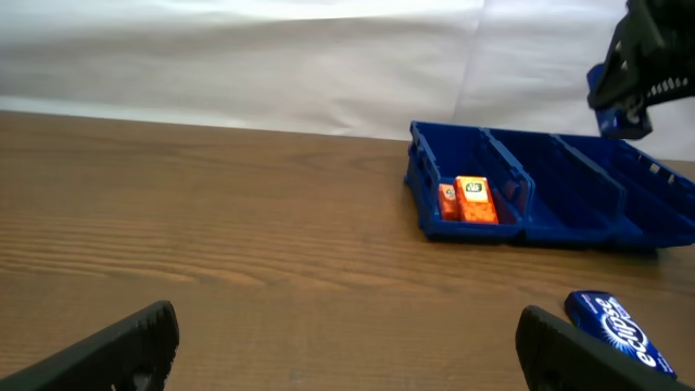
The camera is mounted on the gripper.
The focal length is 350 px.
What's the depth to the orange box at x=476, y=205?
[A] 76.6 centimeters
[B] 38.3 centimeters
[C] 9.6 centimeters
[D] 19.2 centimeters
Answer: B
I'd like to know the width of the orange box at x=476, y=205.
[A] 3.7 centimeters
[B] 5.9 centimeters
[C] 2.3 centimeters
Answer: A
